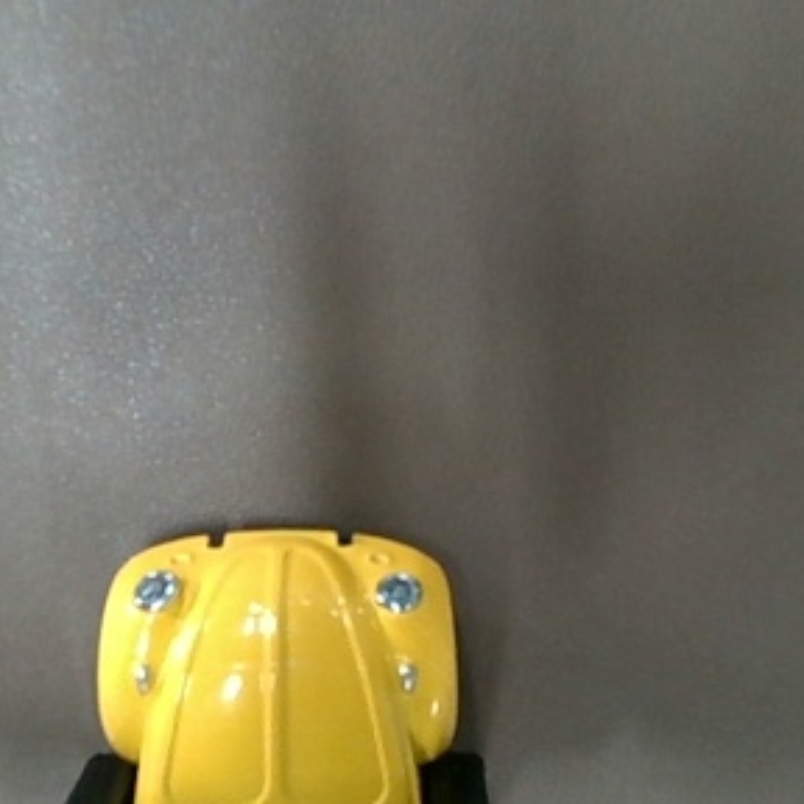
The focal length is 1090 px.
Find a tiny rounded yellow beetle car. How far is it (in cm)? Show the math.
Pixel: (274, 663)
Edge pixels: (135, 795), (420, 795)
Apparent span = 420 - 135 = 285 px
Physical span ≈ 3.4 cm
Distance = focal length * physical span / apparent span = 1090 * 3.4 / 285 = 13.0 cm
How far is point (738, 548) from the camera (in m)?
0.15
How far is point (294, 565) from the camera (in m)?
0.14
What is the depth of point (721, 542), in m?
0.15
